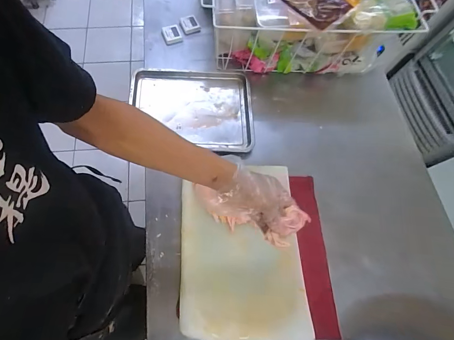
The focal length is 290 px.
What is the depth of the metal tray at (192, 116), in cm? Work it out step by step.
Endpoints: (129, 102), (251, 108)
Physical size: about 32.6 cm
Size in the image = sqrt((251 - 129)^2 + (108 - 102)^2) = 122 px
Distance from the camera = focal length * physical size / size in the image = 290 * 32.6 / 122 = 77.5 cm
